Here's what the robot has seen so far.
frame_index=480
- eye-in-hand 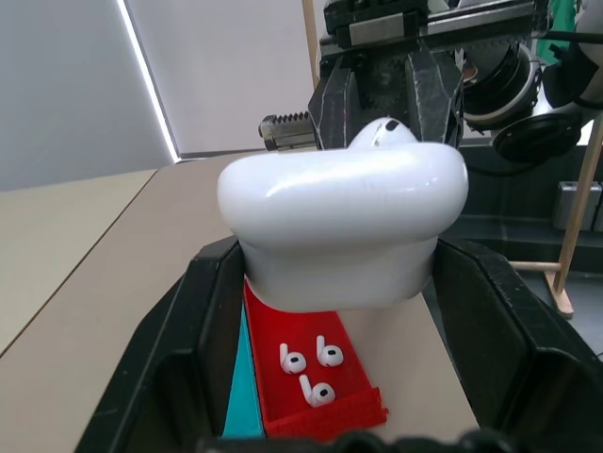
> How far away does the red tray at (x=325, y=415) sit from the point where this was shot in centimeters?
21.0cm
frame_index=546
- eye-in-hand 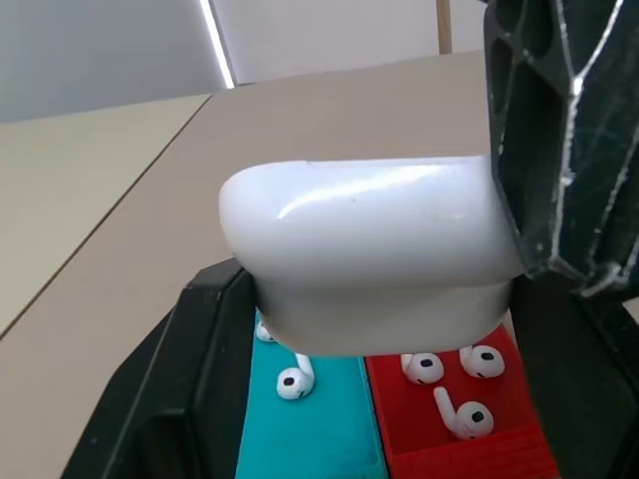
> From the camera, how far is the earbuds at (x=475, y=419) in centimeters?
20.1cm
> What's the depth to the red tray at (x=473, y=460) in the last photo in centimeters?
17.4cm
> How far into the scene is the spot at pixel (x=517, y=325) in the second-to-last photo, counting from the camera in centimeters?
6.1cm
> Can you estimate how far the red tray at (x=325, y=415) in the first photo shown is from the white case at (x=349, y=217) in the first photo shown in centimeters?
17.3cm
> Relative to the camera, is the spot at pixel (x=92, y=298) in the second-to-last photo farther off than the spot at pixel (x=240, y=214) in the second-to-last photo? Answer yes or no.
yes
